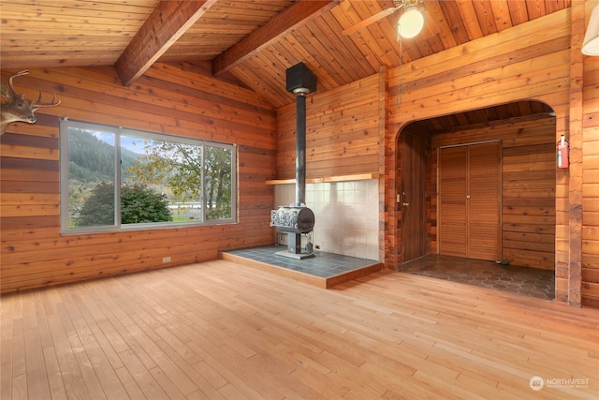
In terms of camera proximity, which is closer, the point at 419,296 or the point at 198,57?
the point at 419,296

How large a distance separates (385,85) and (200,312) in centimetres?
395

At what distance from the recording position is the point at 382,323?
8.18ft

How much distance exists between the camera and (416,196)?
511cm

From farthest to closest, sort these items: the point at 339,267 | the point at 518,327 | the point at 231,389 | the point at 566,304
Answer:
the point at 339,267 > the point at 566,304 > the point at 518,327 > the point at 231,389

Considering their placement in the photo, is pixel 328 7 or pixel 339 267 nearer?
pixel 328 7

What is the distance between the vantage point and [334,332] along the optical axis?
7.68ft

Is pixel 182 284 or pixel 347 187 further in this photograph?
pixel 347 187

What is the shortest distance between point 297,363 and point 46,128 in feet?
13.3

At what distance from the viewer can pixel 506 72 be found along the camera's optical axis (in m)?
3.30

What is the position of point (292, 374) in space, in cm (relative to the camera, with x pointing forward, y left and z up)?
(179, 4, -111)

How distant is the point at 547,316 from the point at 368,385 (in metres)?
2.14

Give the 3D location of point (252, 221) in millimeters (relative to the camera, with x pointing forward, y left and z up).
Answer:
(5672, 958, -436)

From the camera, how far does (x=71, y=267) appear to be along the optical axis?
3682mm

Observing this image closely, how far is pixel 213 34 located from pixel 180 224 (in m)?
2.99

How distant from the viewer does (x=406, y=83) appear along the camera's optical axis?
13.6 feet

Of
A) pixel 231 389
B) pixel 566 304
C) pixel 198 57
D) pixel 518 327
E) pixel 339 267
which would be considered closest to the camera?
pixel 231 389

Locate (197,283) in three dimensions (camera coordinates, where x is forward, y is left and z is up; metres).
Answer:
(3.67, 1.33, -1.09)

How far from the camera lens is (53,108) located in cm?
354

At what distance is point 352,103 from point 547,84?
2.51m

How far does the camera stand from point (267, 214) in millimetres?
5949

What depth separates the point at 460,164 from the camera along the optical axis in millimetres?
5285

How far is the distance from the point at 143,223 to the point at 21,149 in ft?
5.50
